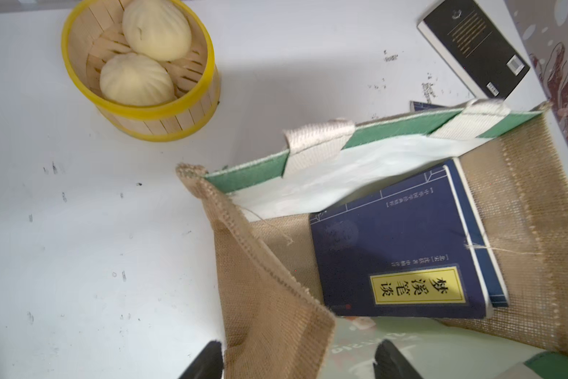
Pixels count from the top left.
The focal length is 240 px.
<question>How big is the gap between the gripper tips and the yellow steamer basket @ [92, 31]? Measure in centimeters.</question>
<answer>43 cm.</answer>
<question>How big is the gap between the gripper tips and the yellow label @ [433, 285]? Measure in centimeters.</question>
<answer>17 cm.</answer>
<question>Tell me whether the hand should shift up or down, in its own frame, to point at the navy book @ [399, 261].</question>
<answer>Down.</answer>
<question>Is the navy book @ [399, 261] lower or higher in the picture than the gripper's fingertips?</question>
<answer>Higher.</answer>
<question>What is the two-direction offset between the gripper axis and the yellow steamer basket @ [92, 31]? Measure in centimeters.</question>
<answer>Left: 26 cm; up: 14 cm.</answer>
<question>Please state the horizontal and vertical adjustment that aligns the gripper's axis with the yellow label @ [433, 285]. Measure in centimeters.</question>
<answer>Right: 12 cm; down: 6 cm.</answer>
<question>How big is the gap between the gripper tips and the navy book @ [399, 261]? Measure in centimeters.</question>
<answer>17 cm.</answer>
